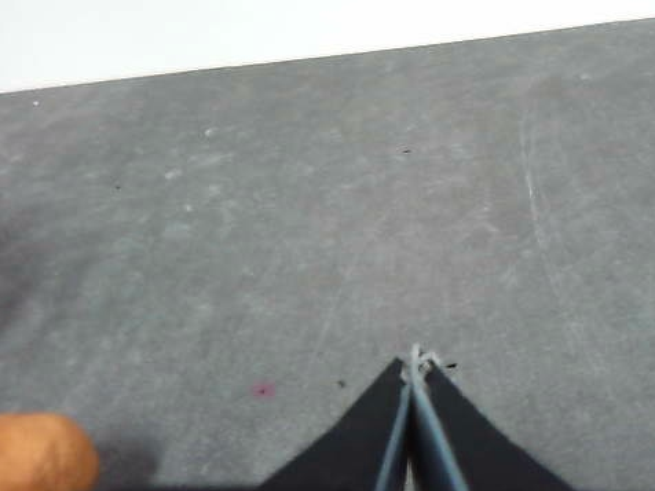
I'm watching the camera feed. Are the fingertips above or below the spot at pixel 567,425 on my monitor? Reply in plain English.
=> In the image, the fingertips are above the spot at pixel 567,425.
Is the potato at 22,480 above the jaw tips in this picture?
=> No.
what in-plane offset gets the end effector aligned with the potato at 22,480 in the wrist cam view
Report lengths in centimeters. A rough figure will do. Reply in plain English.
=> Jog 13 centimetres to the left and 7 centimetres down.
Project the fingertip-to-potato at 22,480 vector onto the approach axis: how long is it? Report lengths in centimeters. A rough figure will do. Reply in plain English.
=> That'd be 5 centimetres.
